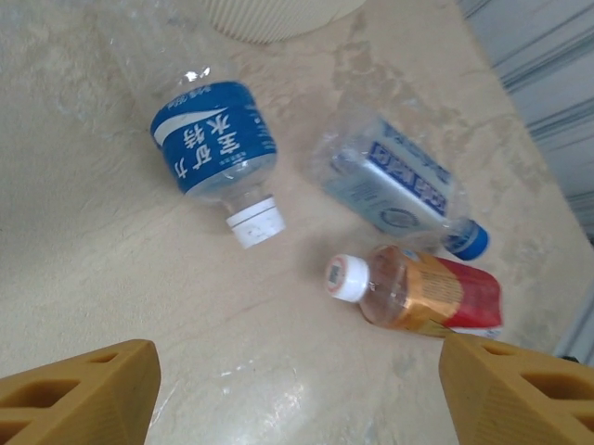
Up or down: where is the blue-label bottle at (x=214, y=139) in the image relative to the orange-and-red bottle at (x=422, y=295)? up
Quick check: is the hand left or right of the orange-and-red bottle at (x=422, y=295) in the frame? left
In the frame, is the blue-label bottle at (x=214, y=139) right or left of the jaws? left
